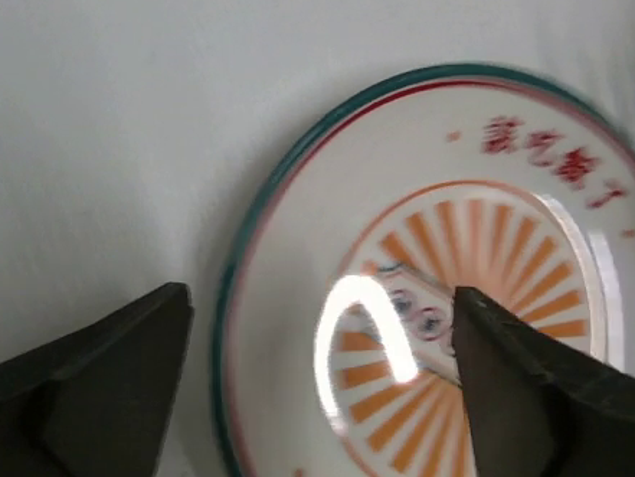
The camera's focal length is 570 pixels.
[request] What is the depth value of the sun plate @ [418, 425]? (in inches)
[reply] 8.0
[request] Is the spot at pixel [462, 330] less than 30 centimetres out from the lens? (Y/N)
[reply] Y
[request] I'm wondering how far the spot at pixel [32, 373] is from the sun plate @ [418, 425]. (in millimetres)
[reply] 147
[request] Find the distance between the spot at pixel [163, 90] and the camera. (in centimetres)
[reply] 18.5
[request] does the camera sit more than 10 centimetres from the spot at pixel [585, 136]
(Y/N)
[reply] Y
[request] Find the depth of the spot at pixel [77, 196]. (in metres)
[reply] 0.177
